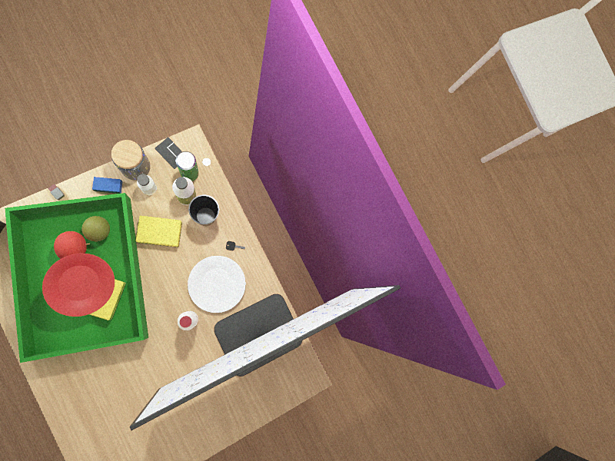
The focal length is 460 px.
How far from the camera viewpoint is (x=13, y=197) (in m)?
1.871

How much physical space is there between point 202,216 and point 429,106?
138.3 cm

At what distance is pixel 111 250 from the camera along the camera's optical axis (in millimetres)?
1304

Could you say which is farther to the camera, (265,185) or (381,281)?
(265,185)

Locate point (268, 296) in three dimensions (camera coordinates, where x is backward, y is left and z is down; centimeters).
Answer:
(-135.3, 11.4, 19.5)

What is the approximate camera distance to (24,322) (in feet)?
3.938

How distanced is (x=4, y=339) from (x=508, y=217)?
224.5 cm

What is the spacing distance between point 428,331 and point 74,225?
99.1cm

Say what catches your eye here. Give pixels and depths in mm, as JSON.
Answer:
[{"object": "ball", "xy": [95, 228], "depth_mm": 1240}, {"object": "can", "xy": [187, 165], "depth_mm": 1243}, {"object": "bottle", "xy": [187, 320], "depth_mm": 1192}, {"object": "sponge", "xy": [158, 231], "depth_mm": 1302}]

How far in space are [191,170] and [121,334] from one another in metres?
0.494

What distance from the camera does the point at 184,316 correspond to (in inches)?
46.93

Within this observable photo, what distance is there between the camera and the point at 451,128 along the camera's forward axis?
2249 mm

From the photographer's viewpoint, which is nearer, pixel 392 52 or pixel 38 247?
pixel 38 247

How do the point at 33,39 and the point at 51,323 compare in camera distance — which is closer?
the point at 51,323

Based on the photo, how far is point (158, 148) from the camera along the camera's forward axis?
1.369 metres

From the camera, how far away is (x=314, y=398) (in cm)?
195.7

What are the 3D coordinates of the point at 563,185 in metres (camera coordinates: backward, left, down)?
(-2.308, -1.276, -0.224)

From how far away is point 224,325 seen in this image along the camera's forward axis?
132.0cm
